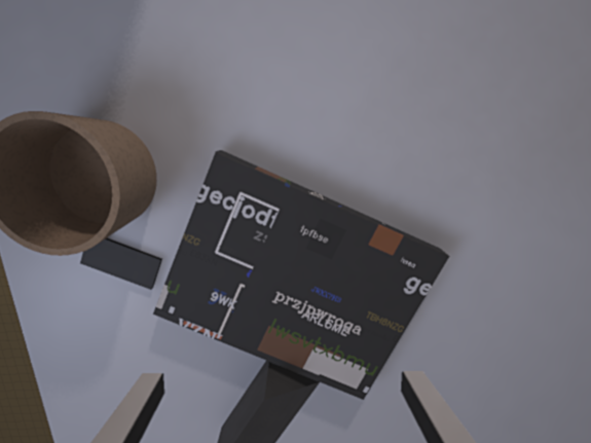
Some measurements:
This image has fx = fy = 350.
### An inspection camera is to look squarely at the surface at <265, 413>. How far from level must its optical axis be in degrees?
Around 44°

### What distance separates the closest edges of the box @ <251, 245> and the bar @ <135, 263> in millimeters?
Around 11 millimeters

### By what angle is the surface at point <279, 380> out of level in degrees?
Around 90°

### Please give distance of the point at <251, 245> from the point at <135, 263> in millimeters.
Around 100 millimeters

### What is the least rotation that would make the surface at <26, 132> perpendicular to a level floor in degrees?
Around 2°

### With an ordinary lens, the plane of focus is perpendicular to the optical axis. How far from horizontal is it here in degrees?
Around 14°

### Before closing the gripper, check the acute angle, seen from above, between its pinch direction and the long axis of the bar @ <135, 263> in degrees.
Around 22°

